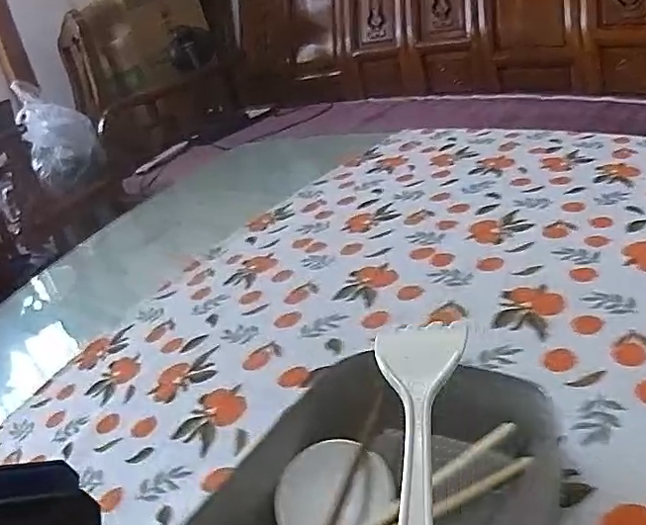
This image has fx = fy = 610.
What depth does the camera see the spot at (609, 323) at, in centimeters?
35.0 cm.
What's farther from the viewpoint: the spot at (635, 180) or the spot at (317, 450)?
The spot at (635, 180).
From the camera, how far is the spot at (275, 128), in centimeters?
169.9 cm.
